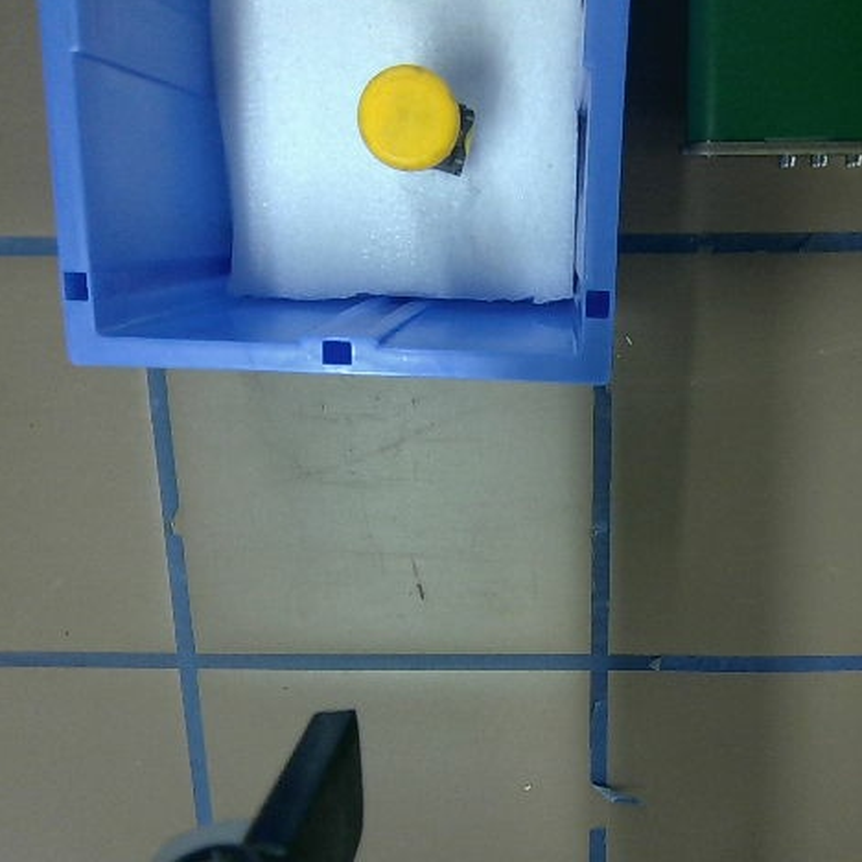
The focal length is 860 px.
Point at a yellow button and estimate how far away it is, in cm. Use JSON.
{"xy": [409, 116], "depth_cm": 32.5}
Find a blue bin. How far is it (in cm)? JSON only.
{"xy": [144, 218], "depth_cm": 35.5}
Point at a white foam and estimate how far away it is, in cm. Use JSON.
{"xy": [328, 225], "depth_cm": 41.9}
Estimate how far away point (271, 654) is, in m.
0.515
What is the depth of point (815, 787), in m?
0.536
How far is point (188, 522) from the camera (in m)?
0.494
